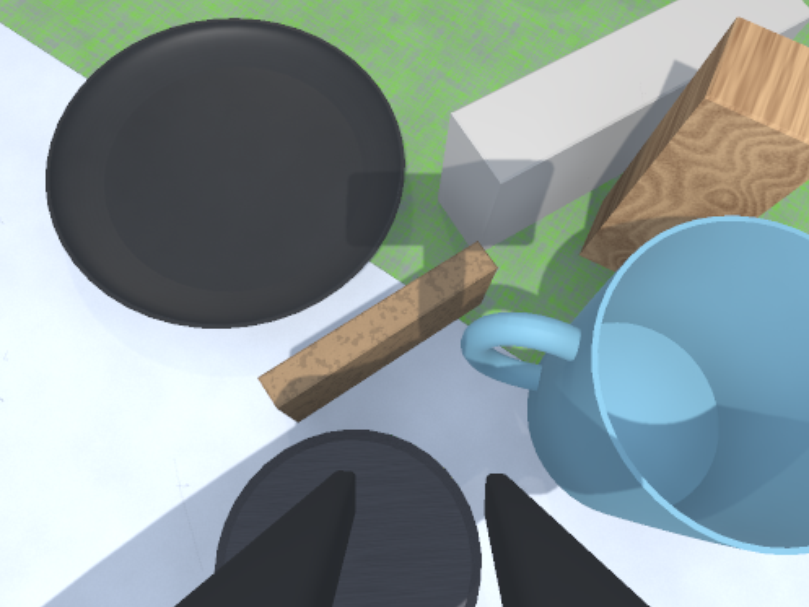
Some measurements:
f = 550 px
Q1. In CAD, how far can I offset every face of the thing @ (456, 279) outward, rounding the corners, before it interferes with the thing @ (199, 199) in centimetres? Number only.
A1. 2.2

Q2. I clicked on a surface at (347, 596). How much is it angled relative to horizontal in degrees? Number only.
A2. 0

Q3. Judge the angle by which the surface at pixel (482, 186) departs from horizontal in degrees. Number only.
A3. 90

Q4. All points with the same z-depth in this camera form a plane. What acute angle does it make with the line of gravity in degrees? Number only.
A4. 71

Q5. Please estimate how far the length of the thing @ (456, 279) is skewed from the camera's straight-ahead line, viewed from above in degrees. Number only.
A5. 53

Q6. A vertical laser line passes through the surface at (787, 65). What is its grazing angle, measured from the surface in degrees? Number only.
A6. 90

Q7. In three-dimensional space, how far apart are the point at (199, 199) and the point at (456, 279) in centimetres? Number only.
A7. 12.2

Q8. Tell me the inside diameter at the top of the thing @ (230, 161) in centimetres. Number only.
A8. 14.2

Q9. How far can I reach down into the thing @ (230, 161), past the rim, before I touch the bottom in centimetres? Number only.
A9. 0.9

